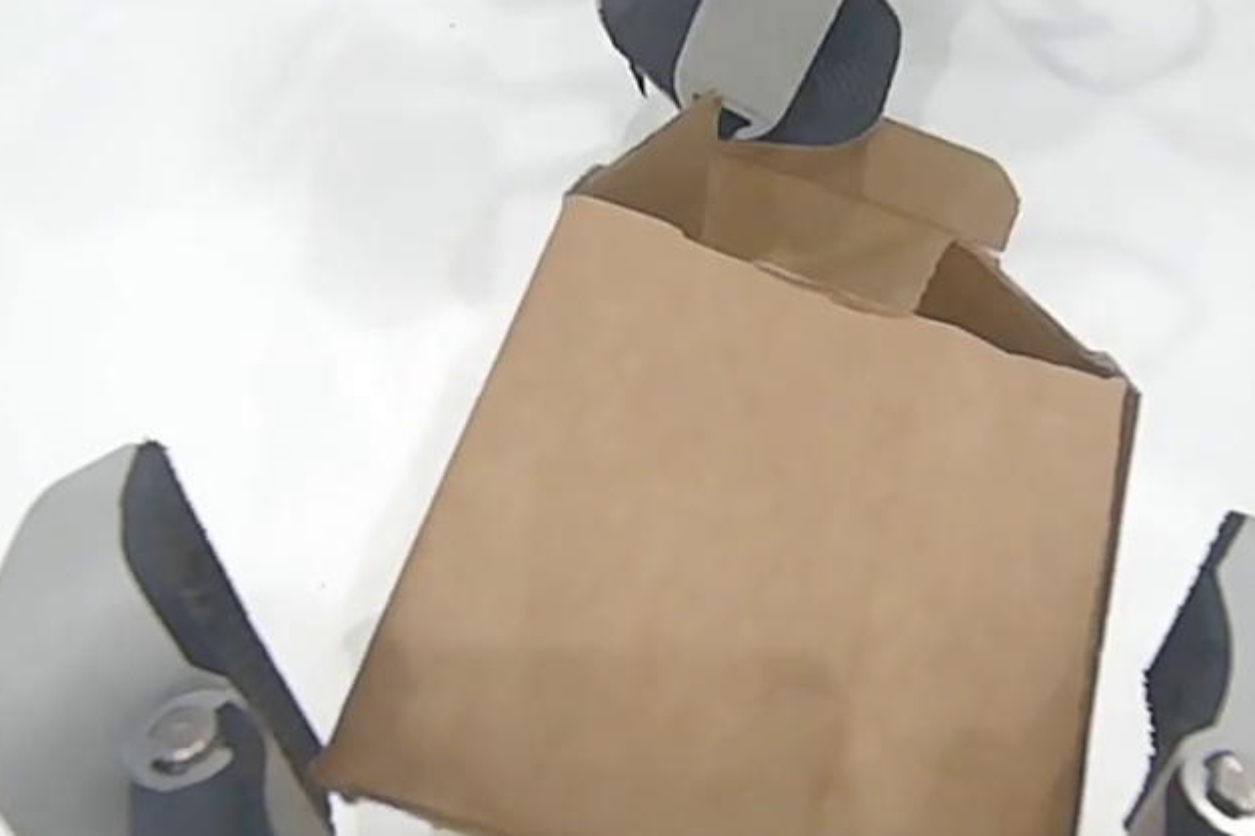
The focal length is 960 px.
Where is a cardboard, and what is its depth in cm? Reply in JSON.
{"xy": [746, 617], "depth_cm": 10.6}
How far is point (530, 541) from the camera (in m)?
0.107
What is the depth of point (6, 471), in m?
0.181
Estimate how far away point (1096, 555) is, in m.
0.118
